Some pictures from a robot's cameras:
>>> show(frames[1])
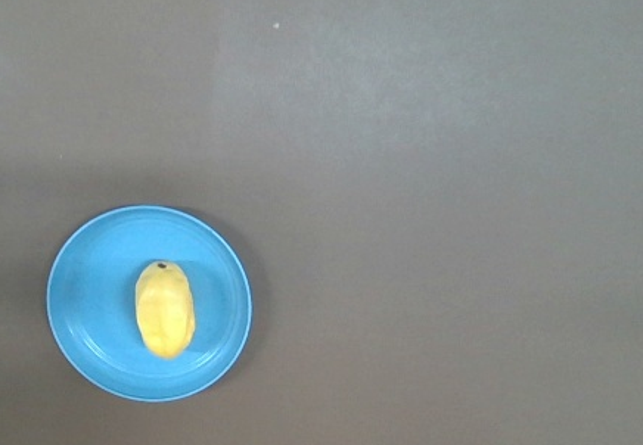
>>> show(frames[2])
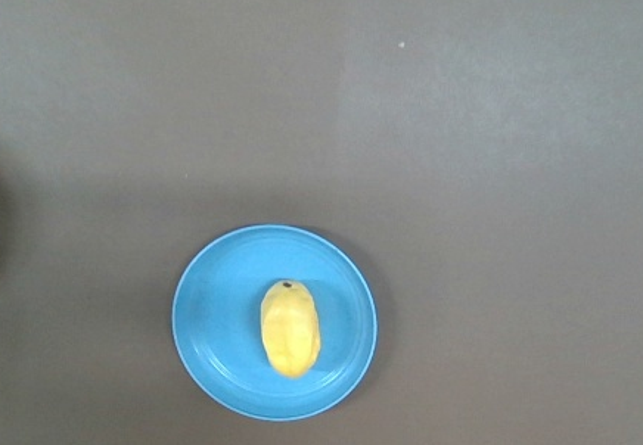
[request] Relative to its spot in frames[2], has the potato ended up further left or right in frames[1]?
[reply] Left
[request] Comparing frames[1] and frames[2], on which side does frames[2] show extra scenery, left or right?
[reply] Left
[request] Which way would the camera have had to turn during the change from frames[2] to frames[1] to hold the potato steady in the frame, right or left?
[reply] Left
